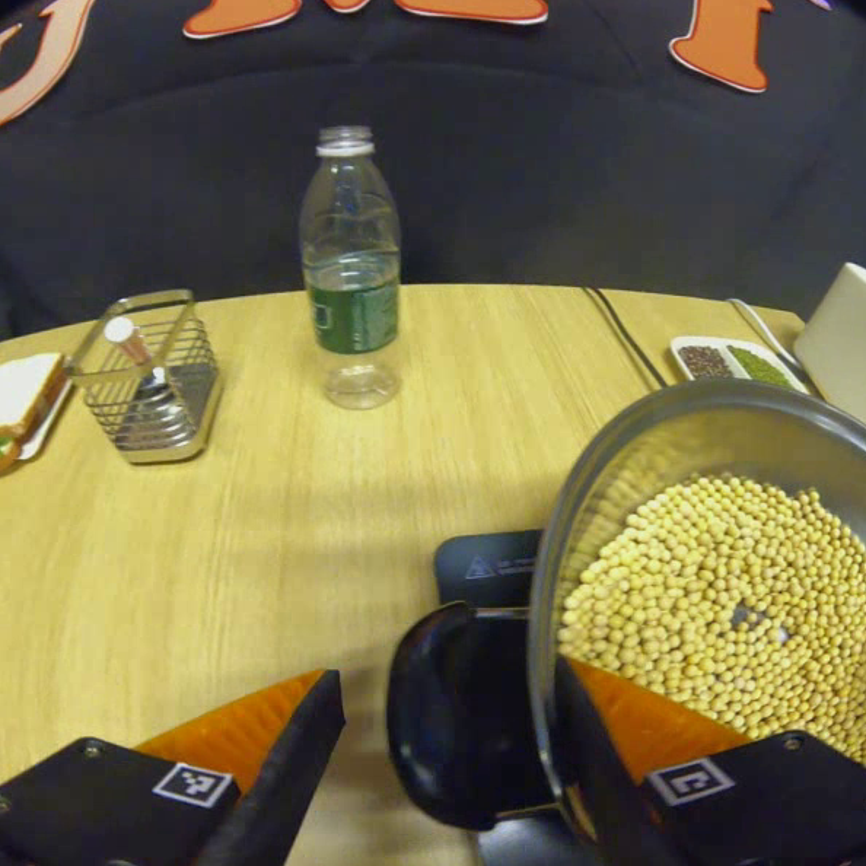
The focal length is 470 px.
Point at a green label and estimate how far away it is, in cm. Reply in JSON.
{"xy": [356, 315], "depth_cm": 25.7}
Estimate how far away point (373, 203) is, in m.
0.20
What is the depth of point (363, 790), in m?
0.16
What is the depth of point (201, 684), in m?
0.19
